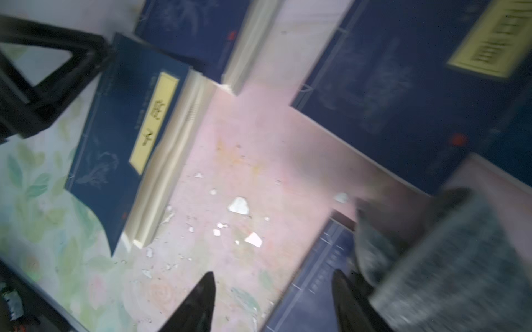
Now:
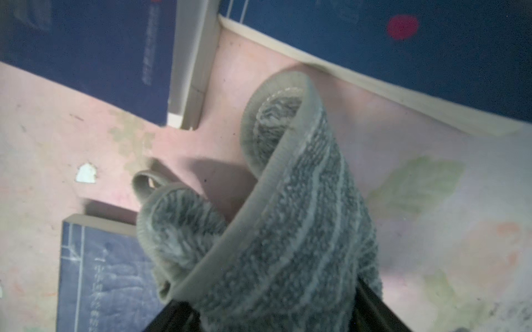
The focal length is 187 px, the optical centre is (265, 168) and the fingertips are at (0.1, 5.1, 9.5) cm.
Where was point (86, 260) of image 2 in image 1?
[334, 245]
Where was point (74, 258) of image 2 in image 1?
[327, 241]
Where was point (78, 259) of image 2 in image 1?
[328, 242]
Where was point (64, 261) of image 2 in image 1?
[320, 240]
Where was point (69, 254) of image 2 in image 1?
[326, 238]
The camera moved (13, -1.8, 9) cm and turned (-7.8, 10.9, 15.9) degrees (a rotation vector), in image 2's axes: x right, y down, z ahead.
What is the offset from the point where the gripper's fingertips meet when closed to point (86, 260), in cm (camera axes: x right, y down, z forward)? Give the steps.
Match in image 1: (334, 245)
Lens distortion: small
With the camera's turn undone = (334, 245) rotated by (7.8, -10.9, -15.9) degrees = (307, 199)
Disparity in x = 307 - 86 = 221 px
Pixels from centre = 307 - 265 = 42 px
Depth = (focal length * move right - pixels from centre * move ahead) / disparity = (187 * 13 - 42 * 9) / 221 = (2431 - 378) / 221 = 2053 / 221 = 9.3 cm
Right of the camera ~ -8.9 cm
Down from the camera ~ 4.3 cm
From the fingertips = (right, down, depth) - fingertips = (-8.9, 4.3, 9.3) - (0.1, 5.1, 9.5) = (-9.0, -0.8, -0.2) cm
Would the fingertips close on that exact spot? no
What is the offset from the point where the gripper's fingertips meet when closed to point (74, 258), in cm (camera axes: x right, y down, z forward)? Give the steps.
Match in image 1: (327, 241)
Lens distortion: small
With the camera's turn undone = (327, 241) rotated by (7.8, -10.9, -15.9) degrees = (301, 197)
Disparity in x = 301 - 74 = 227 px
Pixels from centre = 301 - 265 = 36 px
Depth = (focal length * move right - pixels from centre * move ahead) / disparity = (187 * 13 - 36 * 9) / 227 = (2431 - 324) / 227 = 2107 / 227 = 9.3 cm
Right of the camera ~ -9.6 cm
Down from the camera ~ 4.2 cm
From the fingertips = (right, down, depth) - fingertips = (-9.6, 4.2, 9.3) - (0.1, 5.1, 9.5) = (-9.7, -0.9, -0.2) cm
Would the fingertips close on that exact spot? no
